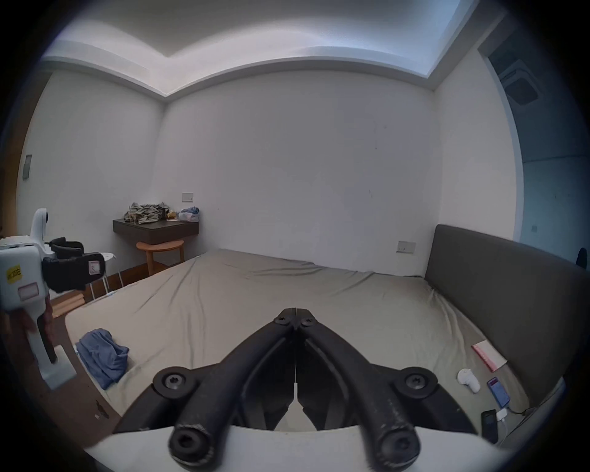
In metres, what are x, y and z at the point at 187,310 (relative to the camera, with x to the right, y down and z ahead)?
(-0.493, 0.341, 0.657)

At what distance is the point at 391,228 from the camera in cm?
131.6

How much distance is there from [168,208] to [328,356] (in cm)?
222.3

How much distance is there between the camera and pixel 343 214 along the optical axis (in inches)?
54.33

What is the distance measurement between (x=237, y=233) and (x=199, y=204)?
53.9 cm

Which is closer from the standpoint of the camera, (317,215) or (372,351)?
(372,351)

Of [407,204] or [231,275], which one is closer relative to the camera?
[231,275]

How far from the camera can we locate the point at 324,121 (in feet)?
4.192

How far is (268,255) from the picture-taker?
1.569 meters

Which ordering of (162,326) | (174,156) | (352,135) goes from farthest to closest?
(174,156) > (352,135) > (162,326)

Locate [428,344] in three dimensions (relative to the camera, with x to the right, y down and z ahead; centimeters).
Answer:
(58.6, 47.4, 51.8)

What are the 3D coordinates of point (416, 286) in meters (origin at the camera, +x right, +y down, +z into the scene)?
(0.966, 0.395, 1.134)

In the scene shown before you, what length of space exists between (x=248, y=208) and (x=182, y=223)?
26.67 inches

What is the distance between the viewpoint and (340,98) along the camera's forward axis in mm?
1207

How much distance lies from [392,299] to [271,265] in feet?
3.014

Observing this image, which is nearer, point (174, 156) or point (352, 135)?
point (352, 135)

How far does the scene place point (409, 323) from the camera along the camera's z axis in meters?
0.692

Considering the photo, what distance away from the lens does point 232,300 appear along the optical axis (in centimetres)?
82.1

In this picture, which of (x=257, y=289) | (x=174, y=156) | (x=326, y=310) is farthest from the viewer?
(x=174, y=156)

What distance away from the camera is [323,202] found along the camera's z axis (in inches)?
54.99

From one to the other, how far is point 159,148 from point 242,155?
136.9 centimetres

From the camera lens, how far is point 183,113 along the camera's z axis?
1.505 meters

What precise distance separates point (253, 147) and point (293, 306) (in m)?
1.361
